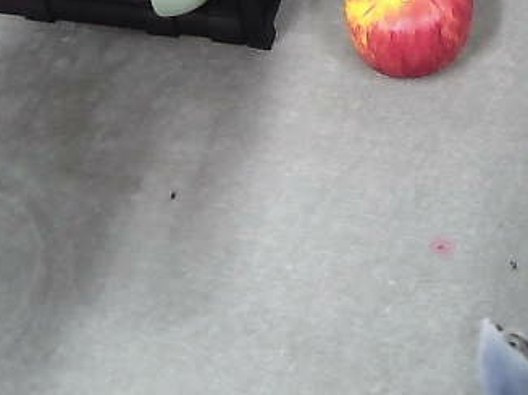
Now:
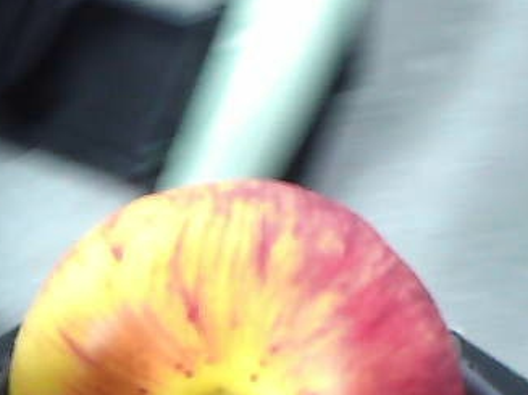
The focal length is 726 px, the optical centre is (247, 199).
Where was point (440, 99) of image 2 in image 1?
out of view
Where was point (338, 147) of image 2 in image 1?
out of view
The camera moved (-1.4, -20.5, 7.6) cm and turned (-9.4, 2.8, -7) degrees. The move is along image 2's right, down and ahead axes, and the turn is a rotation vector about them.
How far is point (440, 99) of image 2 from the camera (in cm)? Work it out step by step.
Match in image 1: out of view, so can't triangulate
Depth by eye ≈ 39.3 cm
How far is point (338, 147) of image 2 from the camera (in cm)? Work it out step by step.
Match in image 1: out of view, so can't triangulate
Depth by eye ≈ 39.1 cm
